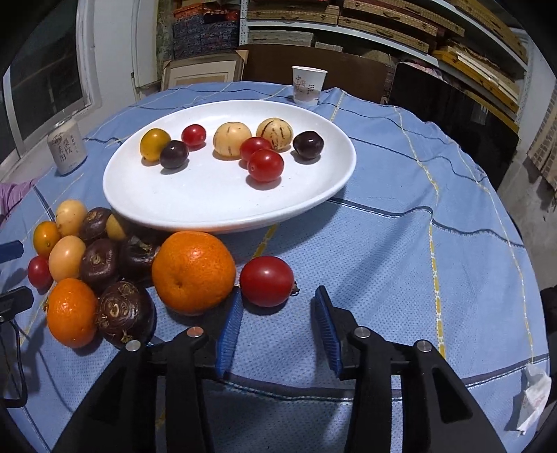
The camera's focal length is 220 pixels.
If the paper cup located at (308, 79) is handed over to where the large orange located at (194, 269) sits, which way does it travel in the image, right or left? Left.
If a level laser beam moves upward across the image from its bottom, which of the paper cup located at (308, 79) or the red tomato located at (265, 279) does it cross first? The red tomato.
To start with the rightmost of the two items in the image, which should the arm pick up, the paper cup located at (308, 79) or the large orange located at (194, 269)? The paper cup.
